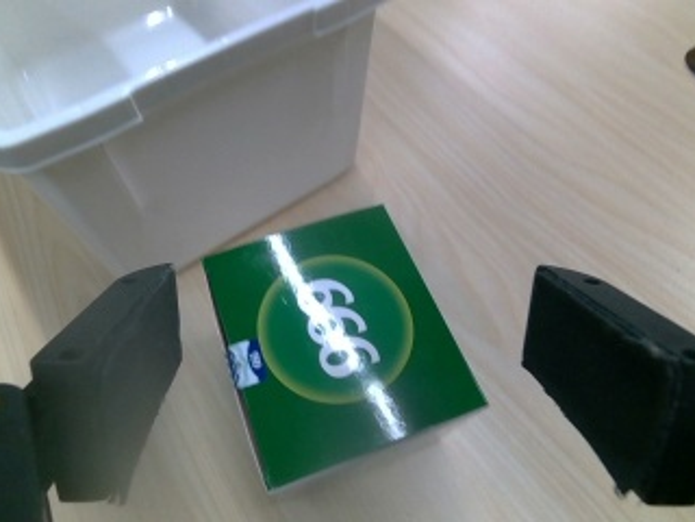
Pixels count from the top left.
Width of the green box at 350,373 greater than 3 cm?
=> Yep
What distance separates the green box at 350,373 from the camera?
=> Approximately 15.6 cm
